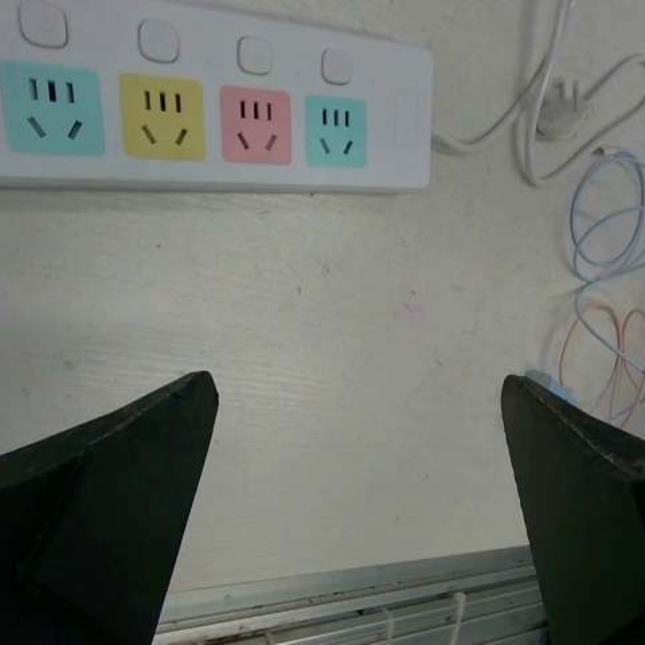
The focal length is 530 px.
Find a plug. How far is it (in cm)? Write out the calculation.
Pixel: (563, 117)
Endpoints: (541, 105), (588, 116)
Size in the image = sqrt((588 - 541)**2 + (116 - 105)**2) = 48 px
Physical size ~ 3.4 cm
Depth = focal length * physical size / size in the image = 530 * 3.4 / 48 = 37.5 cm
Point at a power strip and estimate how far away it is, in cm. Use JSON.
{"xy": [157, 94], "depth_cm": 22.6}
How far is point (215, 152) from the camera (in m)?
0.243
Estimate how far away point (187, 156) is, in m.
0.237
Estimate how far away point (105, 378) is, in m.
0.267
